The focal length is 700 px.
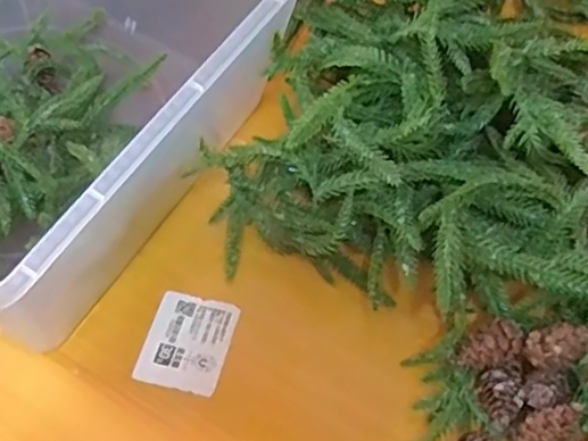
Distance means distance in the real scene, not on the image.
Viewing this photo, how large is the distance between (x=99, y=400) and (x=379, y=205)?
0.627 feet

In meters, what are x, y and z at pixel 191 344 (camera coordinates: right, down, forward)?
(-0.060, 0.073, 0.406)

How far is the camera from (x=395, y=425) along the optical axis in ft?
1.238

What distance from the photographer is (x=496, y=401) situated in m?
0.362

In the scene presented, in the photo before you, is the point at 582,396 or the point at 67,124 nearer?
the point at 582,396

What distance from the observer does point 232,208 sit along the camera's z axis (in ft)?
1.444

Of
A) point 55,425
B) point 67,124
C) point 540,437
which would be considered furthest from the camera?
point 67,124

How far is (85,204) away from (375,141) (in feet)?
0.534

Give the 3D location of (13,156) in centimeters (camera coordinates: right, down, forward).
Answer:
(-16.3, -3.7, 39.9)

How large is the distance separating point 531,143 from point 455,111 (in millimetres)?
48

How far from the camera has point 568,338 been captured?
353 mm

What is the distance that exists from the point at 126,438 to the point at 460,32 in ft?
0.967

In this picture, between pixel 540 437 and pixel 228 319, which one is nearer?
pixel 540 437

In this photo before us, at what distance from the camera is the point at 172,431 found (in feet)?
1.238

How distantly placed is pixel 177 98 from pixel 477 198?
0.546 feet

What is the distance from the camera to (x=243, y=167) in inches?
17.13

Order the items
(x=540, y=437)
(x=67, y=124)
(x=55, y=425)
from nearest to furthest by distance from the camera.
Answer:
(x=540, y=437) < (x=55, y=425) < (x=67, y=124)

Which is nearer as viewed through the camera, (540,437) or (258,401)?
(540,437)

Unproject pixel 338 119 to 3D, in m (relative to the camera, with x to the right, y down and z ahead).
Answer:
(0.025, -0.057, 0.392)

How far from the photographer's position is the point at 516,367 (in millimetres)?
377

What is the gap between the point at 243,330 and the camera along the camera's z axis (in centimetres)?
41.1

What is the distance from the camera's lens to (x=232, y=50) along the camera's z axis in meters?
0.355

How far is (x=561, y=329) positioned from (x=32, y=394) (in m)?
0.287
